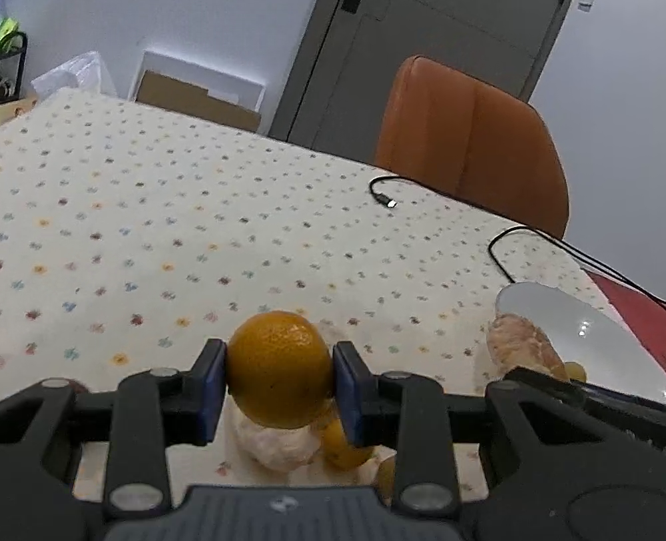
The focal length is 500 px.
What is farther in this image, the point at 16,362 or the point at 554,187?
the point at 554,187

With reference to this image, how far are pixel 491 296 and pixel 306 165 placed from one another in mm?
243

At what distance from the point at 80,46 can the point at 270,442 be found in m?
1.761

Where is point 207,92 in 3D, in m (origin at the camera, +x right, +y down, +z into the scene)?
(-0.422, -0.606, 1.575)

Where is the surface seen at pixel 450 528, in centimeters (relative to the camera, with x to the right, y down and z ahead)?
(1.6, 3.3, 5.7)

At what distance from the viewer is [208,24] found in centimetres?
149.9

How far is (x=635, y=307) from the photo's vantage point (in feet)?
1.958

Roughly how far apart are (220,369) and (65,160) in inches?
12.23

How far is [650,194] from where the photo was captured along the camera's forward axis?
1.088 meters

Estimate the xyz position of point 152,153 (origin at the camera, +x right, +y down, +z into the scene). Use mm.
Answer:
(-163, -106, 422)

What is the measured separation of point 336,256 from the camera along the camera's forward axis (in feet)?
1.281

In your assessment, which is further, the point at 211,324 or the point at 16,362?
the point at 211,324

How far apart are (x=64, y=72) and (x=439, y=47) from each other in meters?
1.283

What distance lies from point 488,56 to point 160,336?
1743mm

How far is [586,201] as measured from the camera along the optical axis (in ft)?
4.391

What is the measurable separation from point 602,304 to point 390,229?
294 mm

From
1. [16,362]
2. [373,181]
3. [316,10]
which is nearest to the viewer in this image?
[16,362]

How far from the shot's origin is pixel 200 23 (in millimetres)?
1493

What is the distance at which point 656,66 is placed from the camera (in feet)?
3.578

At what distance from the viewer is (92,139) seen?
1.305ft

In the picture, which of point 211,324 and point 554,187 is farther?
point 554,187

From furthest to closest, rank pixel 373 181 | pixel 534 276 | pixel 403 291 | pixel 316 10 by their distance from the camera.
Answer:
pixel 316 10, pixel 373 181, pixel 534 276, pixel 403 291

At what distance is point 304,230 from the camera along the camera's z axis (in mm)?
405
